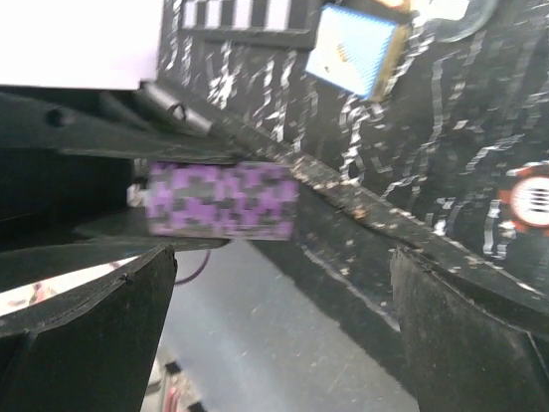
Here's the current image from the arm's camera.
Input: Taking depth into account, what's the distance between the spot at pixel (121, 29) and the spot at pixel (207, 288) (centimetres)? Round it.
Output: 50
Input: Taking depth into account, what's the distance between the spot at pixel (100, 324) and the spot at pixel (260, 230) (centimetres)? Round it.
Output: 10
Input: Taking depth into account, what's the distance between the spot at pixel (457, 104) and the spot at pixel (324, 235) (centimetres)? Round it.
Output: 20
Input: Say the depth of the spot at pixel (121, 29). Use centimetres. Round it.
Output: 72
